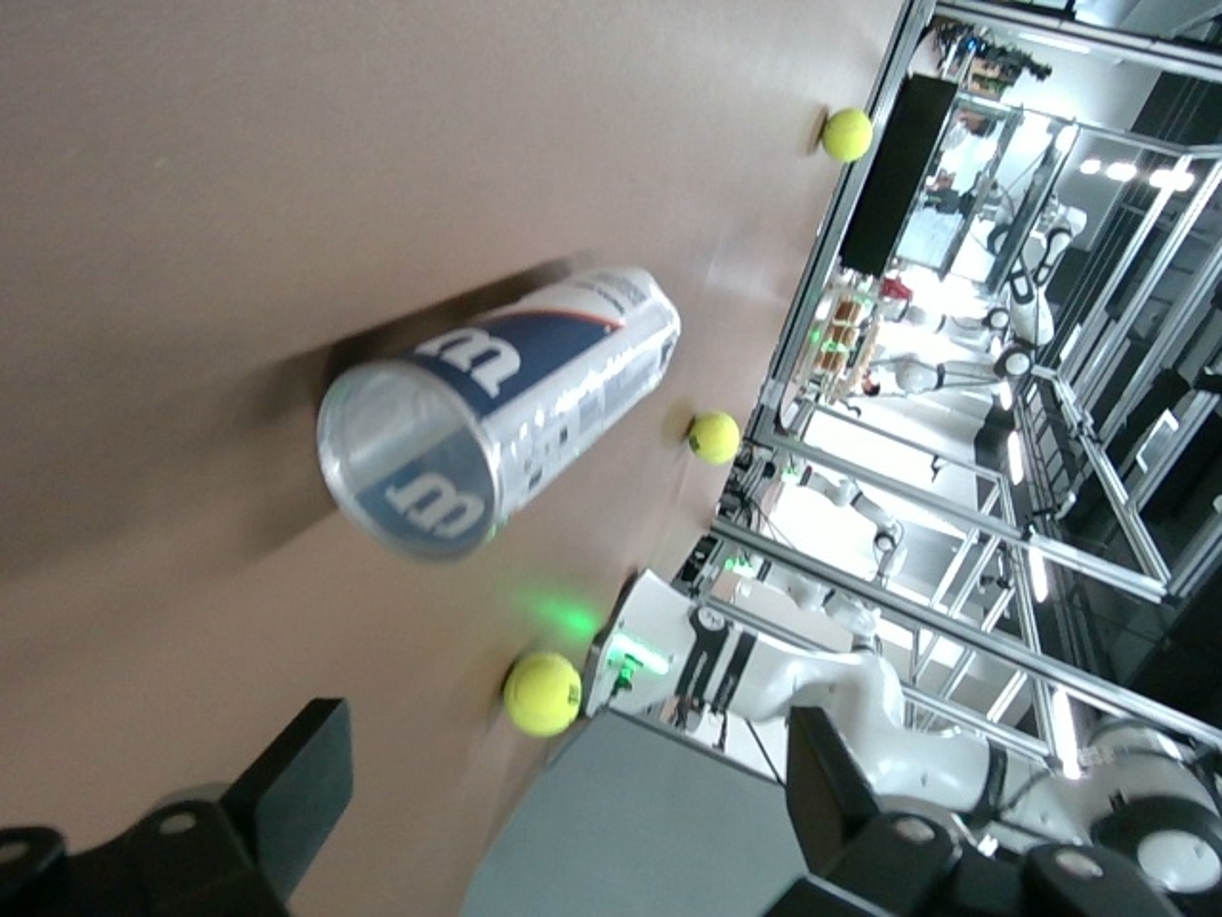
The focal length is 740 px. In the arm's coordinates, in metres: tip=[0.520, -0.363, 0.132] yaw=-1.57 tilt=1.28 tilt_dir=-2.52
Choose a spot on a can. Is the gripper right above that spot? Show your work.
Can: pixel (506, 421)
Where the gripper would land: (120, 509)
Offset right in the picture ≈ 0.093 m
Offset up in the picture ≈ -0.035 m, ignoring height (the point only appears above the landing spot because of the viewpoint)
Picture right, in the arm's axes = (cos(yaw), sin(yaw)) = (cos(-1.57), sin(-1.57)) = (0.001, -1.000)
Picture up, in the arm's axes = (-sin(yaw), cos(yaw)) = (1.000, 0.001)
Move = offset right · picture right + offset up · picture up = 0.093 · (0.001, -1.000) + (-0.035) · (1.000, 0.001) = (-0.035, -0.093) m
Target = tip + move = (0.520, -0.363) + (-0.035, -0.093) = (0.485, -0.456) m
Distance to move = √((-0.035)² + (-0.093)²) = 0.099 m
Lined up (within 0.02 m)? 0.099 ≥ 0.02, so no
